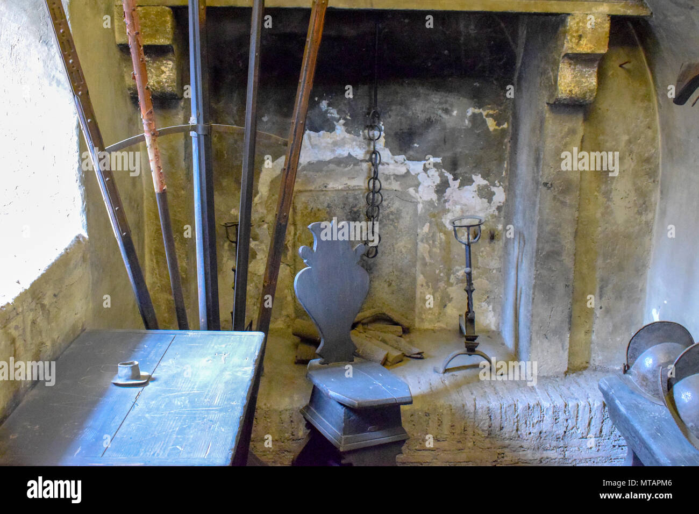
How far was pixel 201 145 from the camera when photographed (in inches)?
103

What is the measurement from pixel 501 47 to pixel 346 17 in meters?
0.94

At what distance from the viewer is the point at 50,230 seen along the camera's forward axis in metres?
2.48

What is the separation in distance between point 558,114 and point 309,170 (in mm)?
1508

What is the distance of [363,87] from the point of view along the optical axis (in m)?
3.84

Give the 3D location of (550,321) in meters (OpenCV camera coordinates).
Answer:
(1.14, 0.37, 3.58)

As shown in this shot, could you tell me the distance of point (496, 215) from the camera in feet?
13.3

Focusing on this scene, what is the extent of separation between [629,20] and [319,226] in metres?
1.99

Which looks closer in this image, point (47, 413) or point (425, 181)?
point (47, 413)

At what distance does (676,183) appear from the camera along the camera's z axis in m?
3.34

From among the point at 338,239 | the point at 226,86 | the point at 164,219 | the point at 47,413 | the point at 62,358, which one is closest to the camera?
the point at 47,413

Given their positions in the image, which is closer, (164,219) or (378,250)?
(164,219)

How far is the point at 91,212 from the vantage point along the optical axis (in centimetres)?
263

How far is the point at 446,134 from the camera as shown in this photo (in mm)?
3932

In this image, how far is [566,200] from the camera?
346 cm

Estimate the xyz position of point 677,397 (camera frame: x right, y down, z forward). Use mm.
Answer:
(1190, 508, 2277)

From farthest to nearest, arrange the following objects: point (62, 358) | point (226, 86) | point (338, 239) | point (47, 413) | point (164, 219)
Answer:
point (226, 86) > point (338, 239) > point (164, 219) > point (62, 358) > point (47, 413)

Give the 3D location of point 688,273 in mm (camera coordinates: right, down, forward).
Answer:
(1730, 84, 3207)

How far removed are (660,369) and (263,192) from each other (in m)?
2.43

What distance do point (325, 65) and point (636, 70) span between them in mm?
1743

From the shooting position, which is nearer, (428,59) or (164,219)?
(164,219)

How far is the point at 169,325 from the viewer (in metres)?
3.56
